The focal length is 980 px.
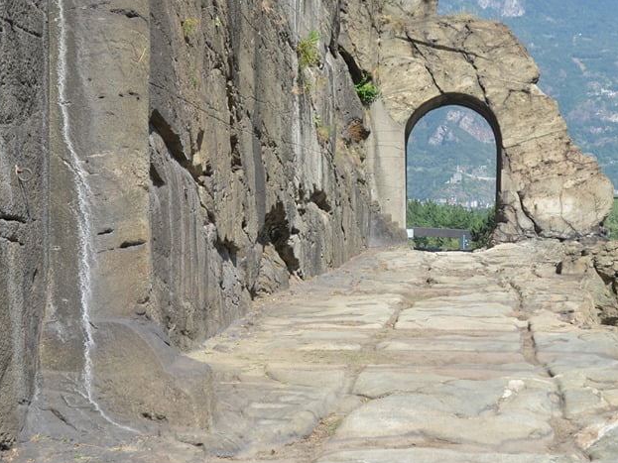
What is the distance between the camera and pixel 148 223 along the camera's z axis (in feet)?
15.0

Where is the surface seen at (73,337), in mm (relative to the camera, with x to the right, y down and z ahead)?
(-979, 441, 4158)

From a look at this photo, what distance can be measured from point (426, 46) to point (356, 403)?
20.9 m

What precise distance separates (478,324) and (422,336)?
34.3 inches

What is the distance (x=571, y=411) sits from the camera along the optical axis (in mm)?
4443

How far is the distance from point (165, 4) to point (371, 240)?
615 inches

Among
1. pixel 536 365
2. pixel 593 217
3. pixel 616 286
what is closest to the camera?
pixel 536 365

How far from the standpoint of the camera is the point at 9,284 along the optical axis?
3804mm

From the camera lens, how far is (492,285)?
38.5ft

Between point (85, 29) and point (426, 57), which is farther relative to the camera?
point (426, 57)

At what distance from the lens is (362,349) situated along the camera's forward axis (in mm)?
6305

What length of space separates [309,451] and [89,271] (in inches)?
49.5

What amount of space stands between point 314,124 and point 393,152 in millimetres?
10527

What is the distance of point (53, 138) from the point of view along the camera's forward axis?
4349 millimetres

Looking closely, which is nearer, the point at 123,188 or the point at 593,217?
the point at 123,188

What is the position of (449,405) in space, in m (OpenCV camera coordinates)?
(0.65, 0.80, 4.54)

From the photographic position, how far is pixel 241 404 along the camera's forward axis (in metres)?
4.51

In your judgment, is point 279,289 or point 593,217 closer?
point 279,289

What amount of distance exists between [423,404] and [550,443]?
29.9 inches

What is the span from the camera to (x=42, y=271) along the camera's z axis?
13.7 ft

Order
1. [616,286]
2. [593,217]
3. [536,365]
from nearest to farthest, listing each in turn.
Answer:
1. [536,365]
2. [616,286]
3. [593,217]

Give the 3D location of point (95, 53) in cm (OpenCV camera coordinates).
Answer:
(-96, -81, 446)

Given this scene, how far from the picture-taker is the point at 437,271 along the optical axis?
1437 centimetres
